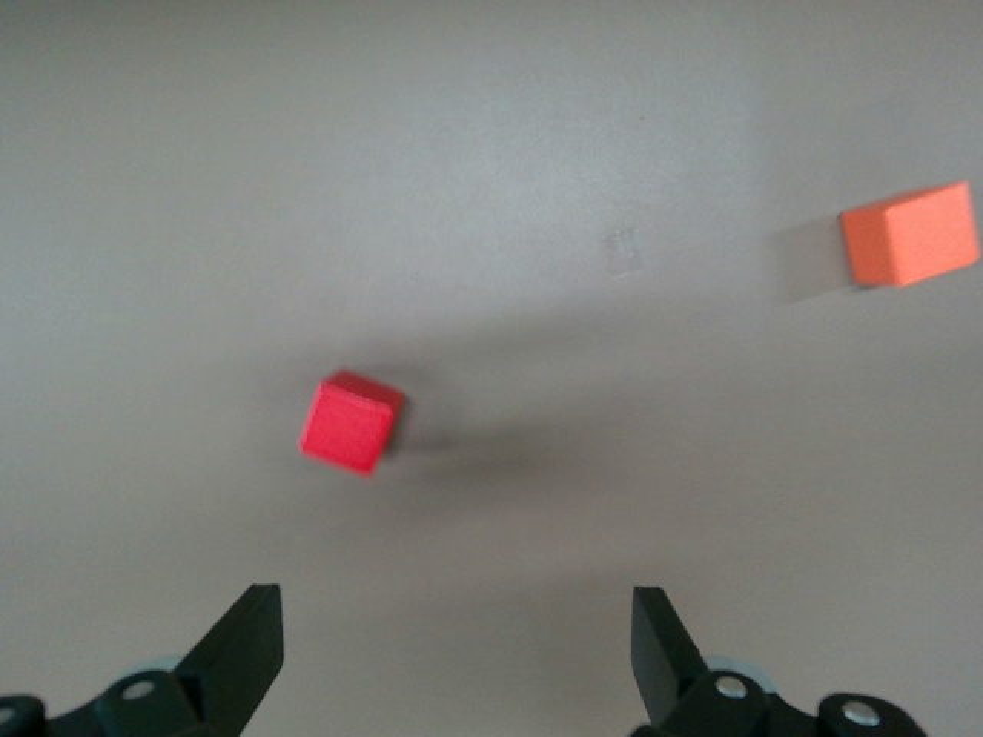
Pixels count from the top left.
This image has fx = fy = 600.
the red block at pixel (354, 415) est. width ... 5 centimeters
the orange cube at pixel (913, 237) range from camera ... 35 centimeters
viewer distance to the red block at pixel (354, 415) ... 38 centimeters
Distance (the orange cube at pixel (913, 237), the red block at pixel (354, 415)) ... 36 centimeters
